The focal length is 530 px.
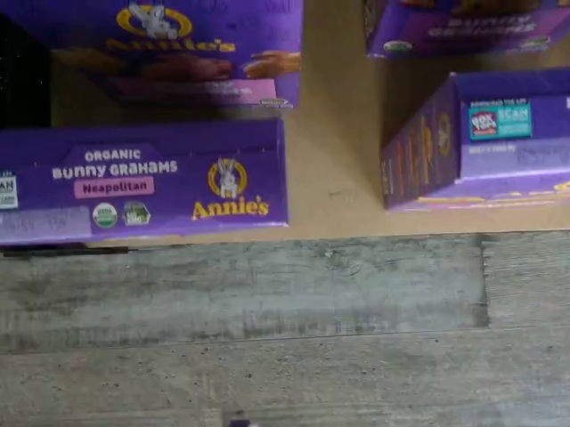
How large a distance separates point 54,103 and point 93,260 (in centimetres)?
14.4

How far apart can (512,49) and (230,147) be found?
0.945 ft

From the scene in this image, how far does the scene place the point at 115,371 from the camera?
1.592 feet

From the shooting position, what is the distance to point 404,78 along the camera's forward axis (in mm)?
421

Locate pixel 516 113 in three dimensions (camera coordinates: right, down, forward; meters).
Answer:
(0.089, -0.044, 0.216)

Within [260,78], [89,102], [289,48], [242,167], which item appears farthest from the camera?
[89,102]

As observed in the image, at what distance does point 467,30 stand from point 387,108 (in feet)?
0.264

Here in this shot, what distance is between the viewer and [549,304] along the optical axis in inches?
18.87

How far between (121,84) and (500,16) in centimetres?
24.6

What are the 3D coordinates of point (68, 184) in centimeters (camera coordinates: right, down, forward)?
(-9.0, -1.5, 21.6)

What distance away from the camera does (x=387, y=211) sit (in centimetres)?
41.8

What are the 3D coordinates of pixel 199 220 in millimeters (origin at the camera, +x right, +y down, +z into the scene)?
(-38, -1, 217)

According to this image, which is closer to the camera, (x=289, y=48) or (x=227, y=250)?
(x=289, y=48)

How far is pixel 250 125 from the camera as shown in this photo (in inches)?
8.56

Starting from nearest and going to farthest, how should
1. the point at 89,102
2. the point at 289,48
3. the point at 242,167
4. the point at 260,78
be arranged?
the point at 242,167
the point at 289,48
the point at 260,78
the point at 89,102

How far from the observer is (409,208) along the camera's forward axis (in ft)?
1.256

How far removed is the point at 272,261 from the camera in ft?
1.600

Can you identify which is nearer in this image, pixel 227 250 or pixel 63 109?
pixel 63 109

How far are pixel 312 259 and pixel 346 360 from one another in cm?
9.5

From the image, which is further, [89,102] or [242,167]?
[89,102]

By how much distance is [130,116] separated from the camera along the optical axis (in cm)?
42.4

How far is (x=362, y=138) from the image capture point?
42.0 cm

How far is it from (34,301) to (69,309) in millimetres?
34
